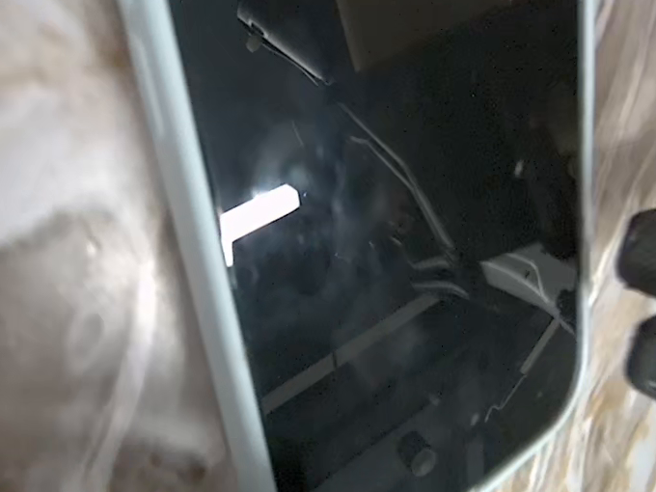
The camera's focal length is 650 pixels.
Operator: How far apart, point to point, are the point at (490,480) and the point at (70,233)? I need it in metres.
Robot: About 0.090 metres apart.
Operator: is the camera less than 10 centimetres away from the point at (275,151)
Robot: Yes
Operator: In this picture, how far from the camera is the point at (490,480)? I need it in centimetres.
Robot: About 12.9 centimetres from the camera.
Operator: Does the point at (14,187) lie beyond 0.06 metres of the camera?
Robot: Yes
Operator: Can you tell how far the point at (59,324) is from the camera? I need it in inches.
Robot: The point at (59,324) sits about 3.2 inches away.
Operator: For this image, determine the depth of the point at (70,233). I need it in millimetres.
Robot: Roughly 77 millimetres.
